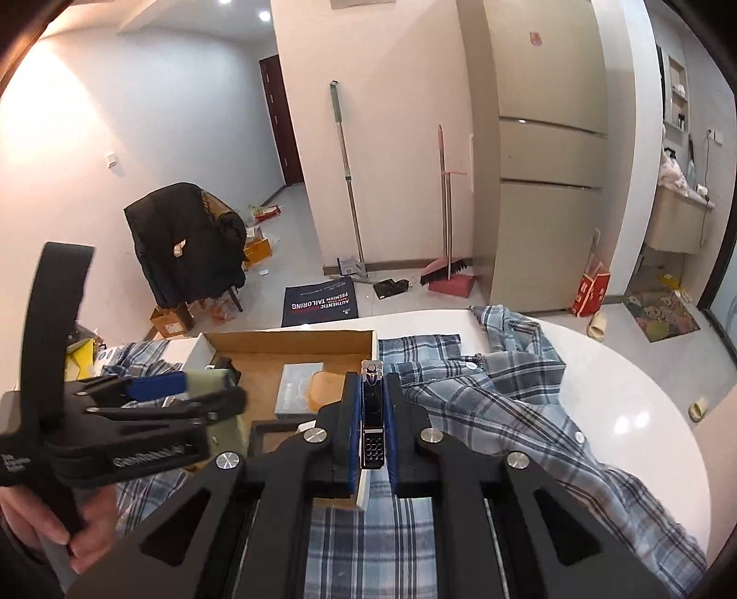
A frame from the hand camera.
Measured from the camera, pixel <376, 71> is 41.0 in away.
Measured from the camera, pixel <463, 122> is 45.6 in away.
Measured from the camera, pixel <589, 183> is 32.5 in away.
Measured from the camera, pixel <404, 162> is 52.8 in away.
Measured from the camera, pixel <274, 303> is 66.7 in away.
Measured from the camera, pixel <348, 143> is 51.4 in away.
